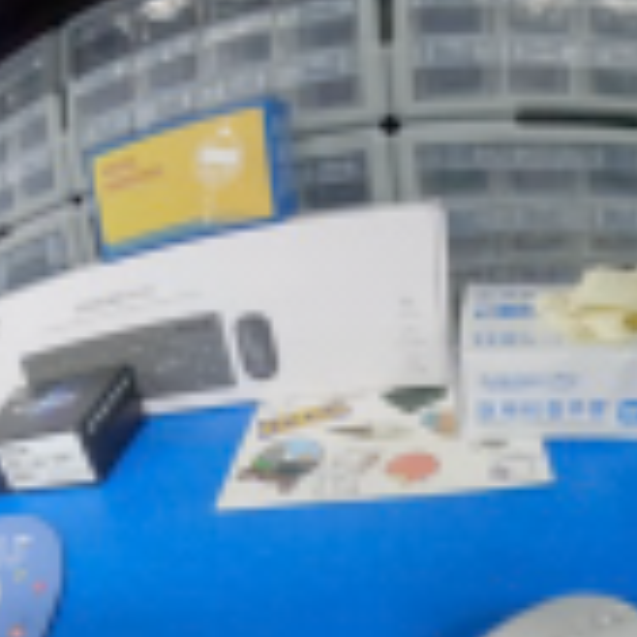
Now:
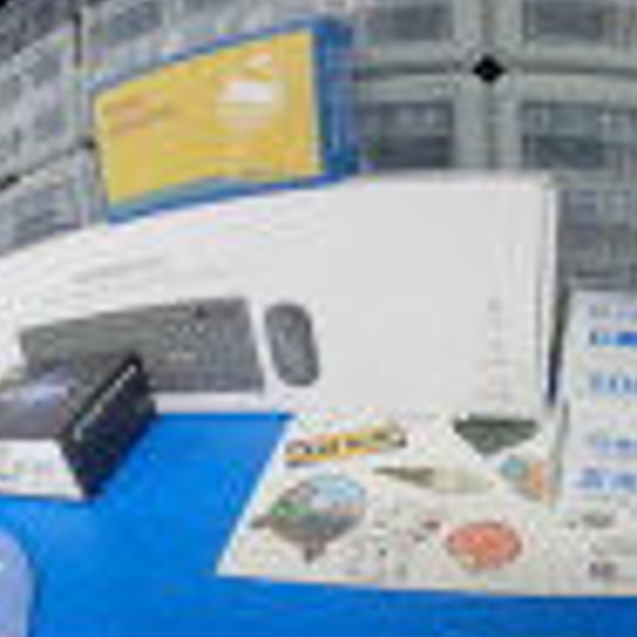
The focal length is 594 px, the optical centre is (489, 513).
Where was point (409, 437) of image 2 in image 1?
[351, 407]
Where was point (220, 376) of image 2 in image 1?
[199, 377]
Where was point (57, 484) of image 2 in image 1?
[73, 471]
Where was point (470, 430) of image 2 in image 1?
[396, 397]
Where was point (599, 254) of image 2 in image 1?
[486, 256]
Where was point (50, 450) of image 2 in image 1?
[69, 442]
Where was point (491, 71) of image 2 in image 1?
[392, 126]
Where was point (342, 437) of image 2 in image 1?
[300, 412]
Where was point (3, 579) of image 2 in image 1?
[34, 546]
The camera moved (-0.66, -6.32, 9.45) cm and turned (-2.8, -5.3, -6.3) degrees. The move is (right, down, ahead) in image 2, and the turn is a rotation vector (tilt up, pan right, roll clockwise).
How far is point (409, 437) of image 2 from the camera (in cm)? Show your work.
Same point in image 1: (351, 407)
Lens distortion: small
With the camera's turn undone = (351, 407) rotated by (2.8, 5.3, 6.3) degrees = (421, 367)
Disparity in y = 367 − 437 = -70 px
Pixels from centre = 367 − 513 = -146 px
Depth = (focal length × move down − pixels from centre × move ahead) / disparity = (594 × (-6.32) − (-146) × 9.45) / (-70) = (-3754.08 − (-1379.7)) / (-70) = -2374.38 / (-70) = 33.9 cm
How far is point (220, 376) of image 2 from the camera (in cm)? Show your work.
Same point in image 1: (199, 377)
Lens distortion: too large to triangulate
Depth ≈ 33.6 cm
